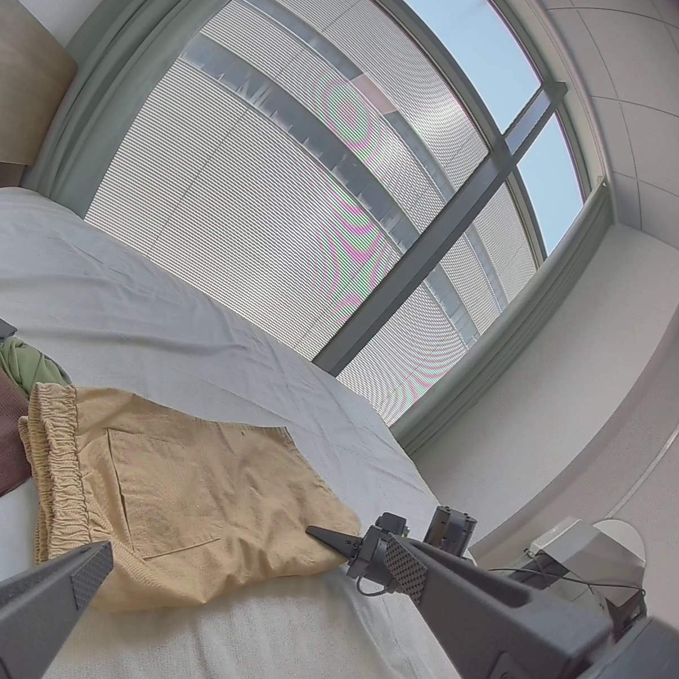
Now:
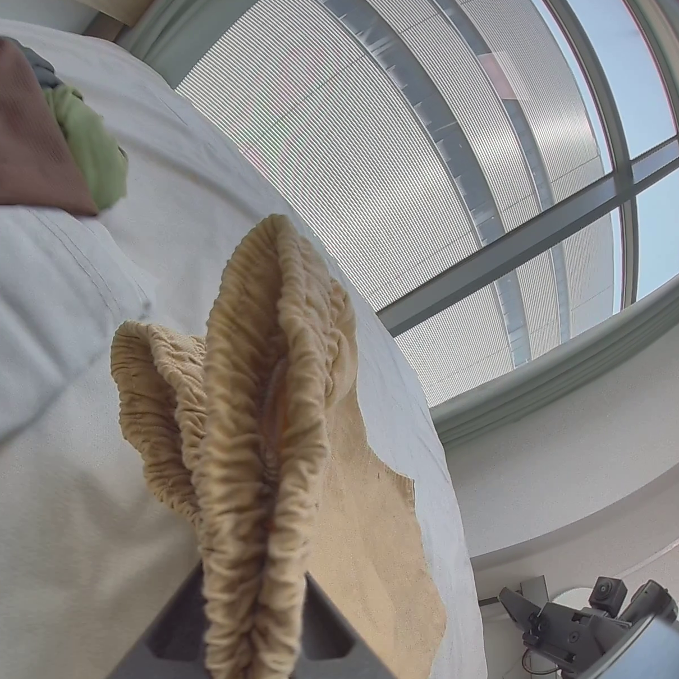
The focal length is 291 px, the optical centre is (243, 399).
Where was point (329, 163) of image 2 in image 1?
[243, 224]
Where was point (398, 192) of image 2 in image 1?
[311, 230]
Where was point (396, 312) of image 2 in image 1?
[341, 334]
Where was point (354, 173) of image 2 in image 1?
[267, 226]
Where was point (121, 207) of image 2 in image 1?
hidden
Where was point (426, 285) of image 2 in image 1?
[361, 302]
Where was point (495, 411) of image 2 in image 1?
[461, 390]
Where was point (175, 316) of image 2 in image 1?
hidden
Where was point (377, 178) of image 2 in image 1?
[289, 224]
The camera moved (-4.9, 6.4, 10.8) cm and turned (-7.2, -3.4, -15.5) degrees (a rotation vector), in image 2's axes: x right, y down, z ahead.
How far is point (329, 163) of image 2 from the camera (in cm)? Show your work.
In image 1: (243, 224)
Lens distortion: too large to triangulate
Depth by eye: about 87.9 cm
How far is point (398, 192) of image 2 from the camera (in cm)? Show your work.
In image 1: (311, 230)
Lens distortion: too large to triangulate
Depth by eye: about 92.5 cm
